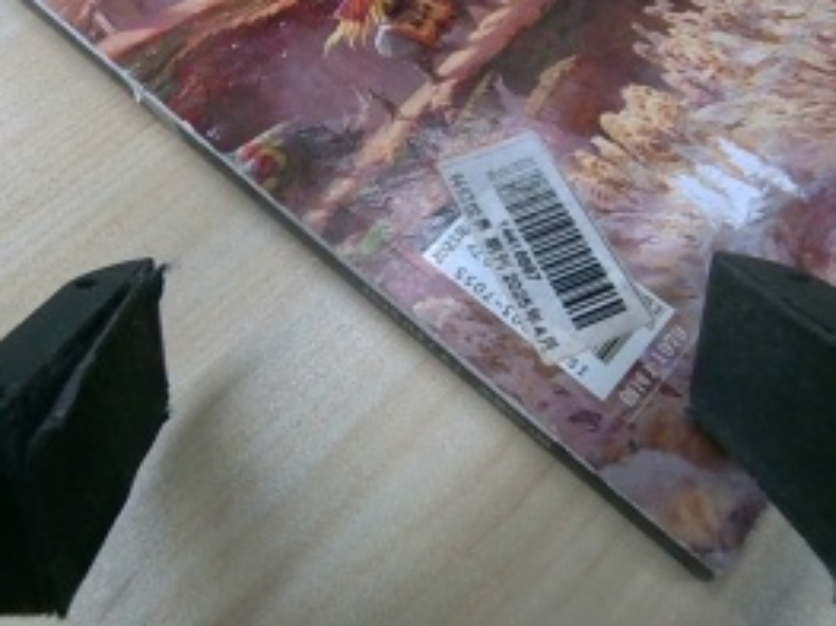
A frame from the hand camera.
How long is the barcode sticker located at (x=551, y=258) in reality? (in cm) ~3.8 centimeters.
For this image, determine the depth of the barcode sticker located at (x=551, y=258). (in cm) ~11.1 centimeters.
